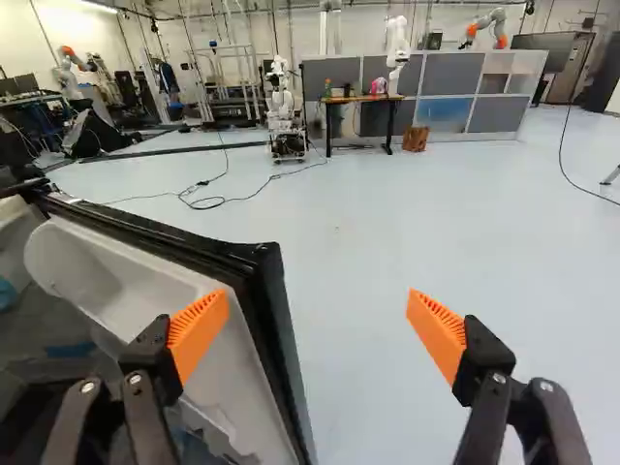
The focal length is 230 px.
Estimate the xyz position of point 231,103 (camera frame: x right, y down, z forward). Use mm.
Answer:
(-2004, -3142, 5235)

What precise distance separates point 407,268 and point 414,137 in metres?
2.619

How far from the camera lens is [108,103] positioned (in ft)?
20.238

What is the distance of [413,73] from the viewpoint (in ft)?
10.600

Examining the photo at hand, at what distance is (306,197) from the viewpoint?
222.5 cm

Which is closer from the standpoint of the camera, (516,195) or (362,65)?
(516,195)

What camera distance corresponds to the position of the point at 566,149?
322.7 cm

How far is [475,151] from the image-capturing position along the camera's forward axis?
3230 millimetres

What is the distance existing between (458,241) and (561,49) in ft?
28.961

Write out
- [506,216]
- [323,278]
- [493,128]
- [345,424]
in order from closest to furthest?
1. [345,424]
2. [323,278]
3. [506,216]
4. [493,128]

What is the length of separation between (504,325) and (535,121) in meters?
6.301

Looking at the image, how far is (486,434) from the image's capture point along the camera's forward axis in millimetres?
82

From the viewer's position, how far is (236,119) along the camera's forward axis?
5.396 meters

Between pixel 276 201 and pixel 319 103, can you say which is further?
pixel 319 103

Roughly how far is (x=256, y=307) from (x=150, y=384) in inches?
3.40

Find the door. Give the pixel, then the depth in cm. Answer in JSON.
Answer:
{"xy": [263, 321], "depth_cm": 19.0}

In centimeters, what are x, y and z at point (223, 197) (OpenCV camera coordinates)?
(-94.7, -43.7, 228.3)

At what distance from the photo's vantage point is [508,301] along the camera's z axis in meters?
1.148
